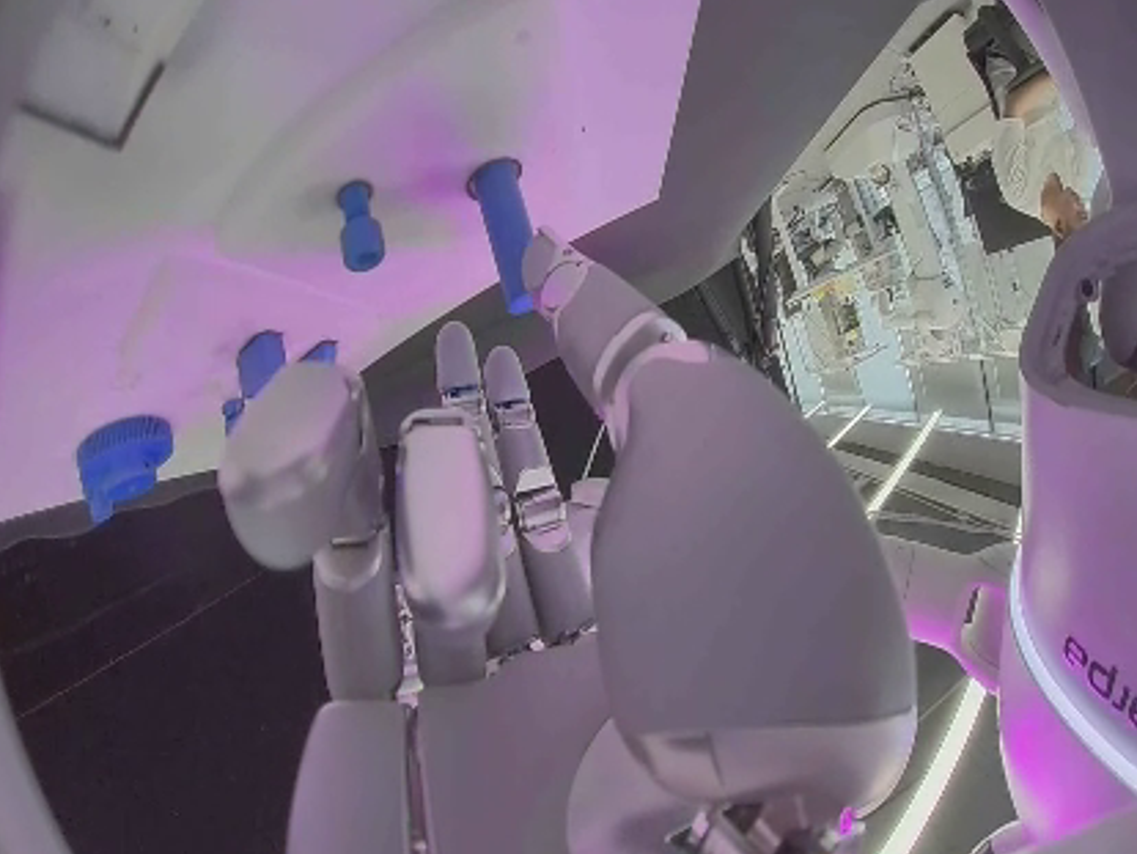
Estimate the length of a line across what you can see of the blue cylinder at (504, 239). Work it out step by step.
Actual size ≈ 4.8 cm
Opposite edges: (491, 163), (518, 315)
Size in the image = √((518 − 491)² + (315 − 163)²) = 154 px
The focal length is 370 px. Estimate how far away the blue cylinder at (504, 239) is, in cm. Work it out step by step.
Depth = focal length × actual size / size in the image = 370 × 4.8 / 154 = 11.5 cm
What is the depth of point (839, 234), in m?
2.992
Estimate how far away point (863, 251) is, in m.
2.819
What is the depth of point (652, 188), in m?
0.215
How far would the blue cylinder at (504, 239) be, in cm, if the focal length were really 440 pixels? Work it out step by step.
Depth = focal length × actual size / size in the image = 440 × 4.8 / 154 = 13.7 cm
